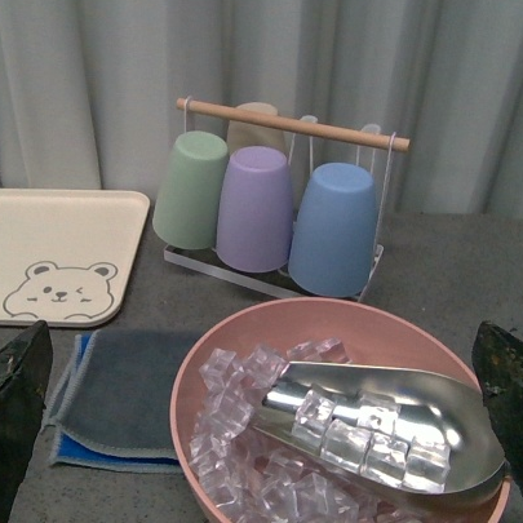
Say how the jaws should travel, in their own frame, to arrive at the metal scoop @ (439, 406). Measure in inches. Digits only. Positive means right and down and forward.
[5.1, 7.2, 5.3]
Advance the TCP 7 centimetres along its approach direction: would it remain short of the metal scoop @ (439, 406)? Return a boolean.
true
